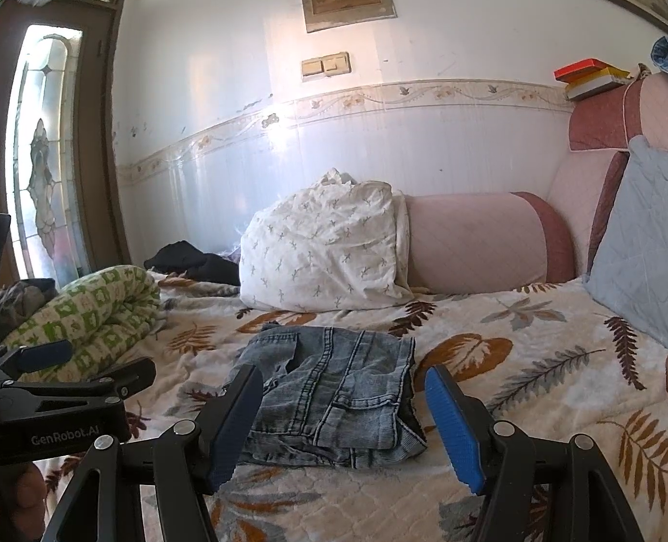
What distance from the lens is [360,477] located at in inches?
8.44

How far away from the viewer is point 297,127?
0.912m

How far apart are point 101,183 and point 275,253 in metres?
1.042

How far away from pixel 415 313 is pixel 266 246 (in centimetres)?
35.9

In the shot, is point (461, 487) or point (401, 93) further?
point (401, 93)

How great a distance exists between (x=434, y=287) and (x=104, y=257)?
129.4 cm

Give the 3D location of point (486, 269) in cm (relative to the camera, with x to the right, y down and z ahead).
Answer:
(33.8, -0.7, 60.1)

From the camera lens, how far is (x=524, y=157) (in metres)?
0.757

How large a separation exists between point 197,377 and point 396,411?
1.037 ft

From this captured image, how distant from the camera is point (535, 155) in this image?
0.743 m

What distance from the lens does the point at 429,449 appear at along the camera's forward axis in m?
0.231

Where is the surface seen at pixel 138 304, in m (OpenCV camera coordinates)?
(-0.448, 0.069, 0.573)

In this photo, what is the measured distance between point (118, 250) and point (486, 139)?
4.986 ft

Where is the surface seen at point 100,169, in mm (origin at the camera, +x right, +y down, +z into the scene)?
(-1051, -479, 974)

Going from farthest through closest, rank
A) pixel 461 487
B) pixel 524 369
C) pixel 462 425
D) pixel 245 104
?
pixel 245 104
pixel 524 369
pixel 461 487
pixel 462 425

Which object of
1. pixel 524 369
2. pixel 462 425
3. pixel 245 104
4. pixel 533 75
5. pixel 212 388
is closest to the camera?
pixel 462 425

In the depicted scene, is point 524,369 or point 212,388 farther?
point 212,388

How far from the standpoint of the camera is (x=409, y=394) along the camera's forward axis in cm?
25.7

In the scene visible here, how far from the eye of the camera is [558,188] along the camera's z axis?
2.268ft

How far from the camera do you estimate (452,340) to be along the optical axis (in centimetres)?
41.8

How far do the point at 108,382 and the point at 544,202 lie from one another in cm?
90.5

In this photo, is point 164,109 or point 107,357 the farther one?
point 164,109

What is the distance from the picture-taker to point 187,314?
0.649m
